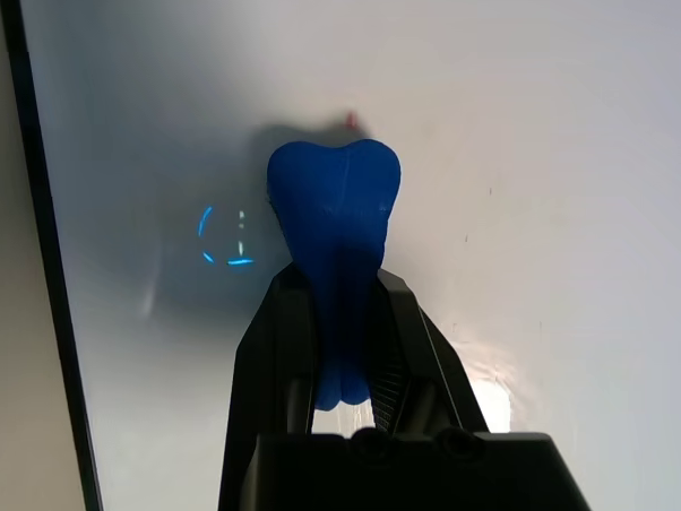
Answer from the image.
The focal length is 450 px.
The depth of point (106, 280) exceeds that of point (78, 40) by 20 mm.
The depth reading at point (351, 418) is 147 mm.
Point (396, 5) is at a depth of 127 mm.
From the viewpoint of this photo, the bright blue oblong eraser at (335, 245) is 120 mm away.
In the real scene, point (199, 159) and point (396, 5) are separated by 73 mm, point to point.
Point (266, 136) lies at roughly 133 mm from the camera.
